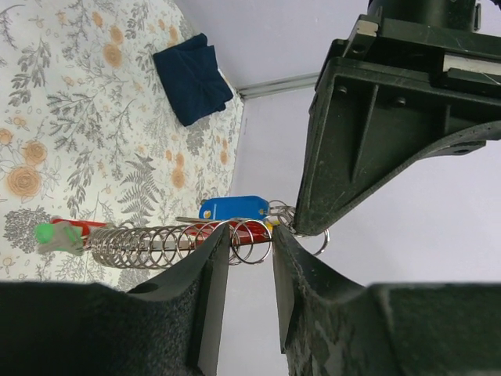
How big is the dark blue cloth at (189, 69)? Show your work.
Real size ≈ 16.2 cm
Endpoints: (179, 45), (208, 114)
Apparent size = √((208 - 179)² + (114 - 45)²) = 75 px
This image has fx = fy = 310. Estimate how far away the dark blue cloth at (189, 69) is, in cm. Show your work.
Distance = focal length × real size / apparent size = 310 × 16.2 / 75 = 67.0 cm
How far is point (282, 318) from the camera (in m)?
0.120
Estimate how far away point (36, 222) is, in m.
0.394
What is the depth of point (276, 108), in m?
0.978
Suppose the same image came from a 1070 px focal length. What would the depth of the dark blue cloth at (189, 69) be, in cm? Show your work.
Distance = focal length × real size / apparent size = 1070 × 16.2 / 75 = 231.1 cm
